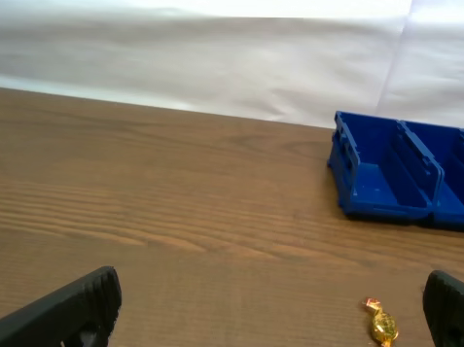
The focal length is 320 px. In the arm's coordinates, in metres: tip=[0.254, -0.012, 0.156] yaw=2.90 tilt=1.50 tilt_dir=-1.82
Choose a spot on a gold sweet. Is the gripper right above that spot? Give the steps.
Gold sweet: at (382, 324)
Where the gripper would land: below the image
Error right in the image ≈ 0.114 m
Error up in the image ≈ 0.102 m
Image right, in the arm's axes = (cos(yaw), sin(yaw)) = (cos(2.90), sin(2.90)) = (-0.971, 0.239)
Image up, in the arm's axes = (-sin(yaw), cos(yaw)) = (-0.239, -0.971)
Move = error right * image right + error up * image up = 0.114 * (-0.971, 0.239) + 0.102 * (-0.239, -0.971) = (-0.135, -0.072) m
Goal = tip + move = (0.254, -0.012) + (-0.135, -0.072) = (0.119, -0.084) m
Distance to move = sqrt((-0.135)^2 + (-0.072)^2) = 0.153 m
Lined up (within 0.02 m)? 0.153 >= 0.02, so no
